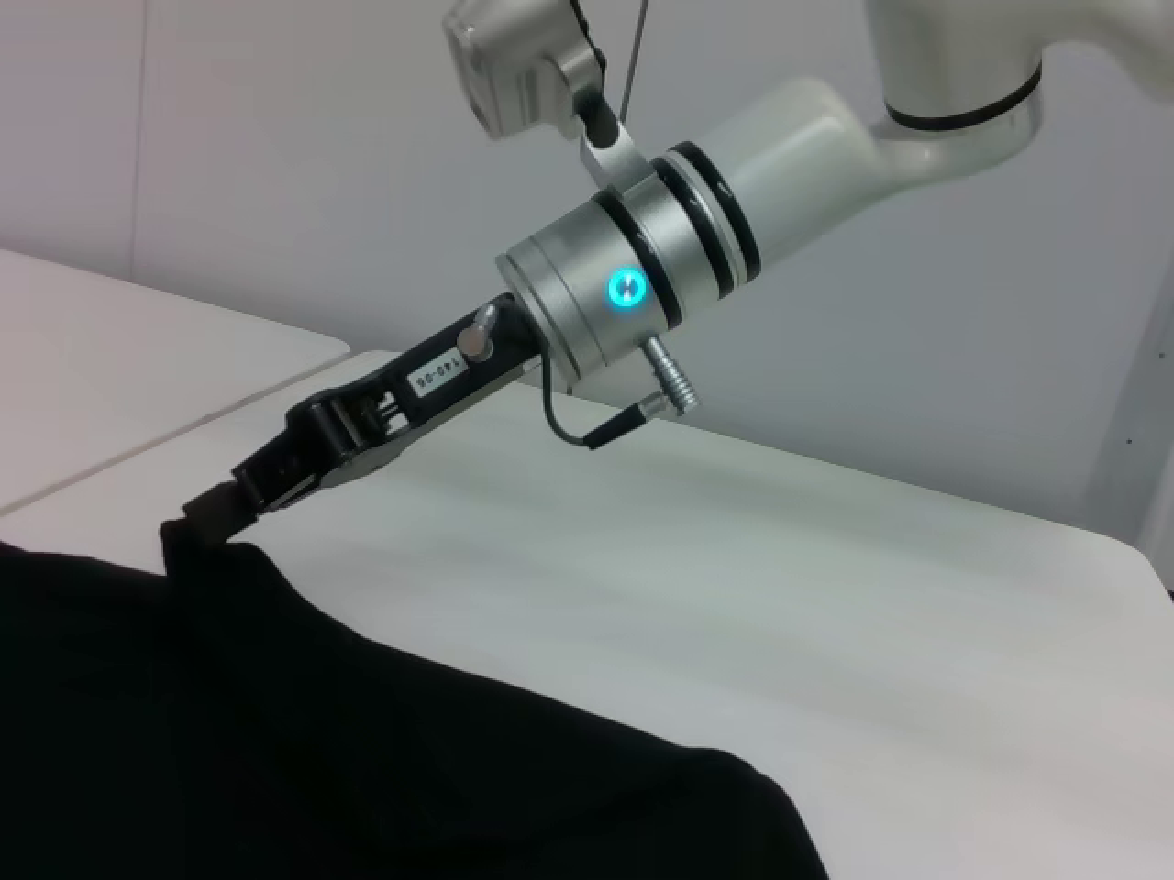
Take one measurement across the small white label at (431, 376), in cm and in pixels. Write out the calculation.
True size ≈ 2.2 cm
Opposite edges: (413, 388), (462, 357)
Size in pixels = √((462 − 413)² + (388 − 357)²) = 58 px
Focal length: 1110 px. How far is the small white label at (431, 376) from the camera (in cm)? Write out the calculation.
Depth = focal length × true size / size in pixels = 1110 × 2.2 / 58 = 42.1 cm
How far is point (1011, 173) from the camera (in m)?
0.789
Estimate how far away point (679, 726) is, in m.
0.458
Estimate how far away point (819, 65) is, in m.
0.790
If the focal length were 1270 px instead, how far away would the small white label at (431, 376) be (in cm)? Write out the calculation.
Depth = focal length × true size / size in pixels = 1270 × 2.2 / 58 = 48.2 cm
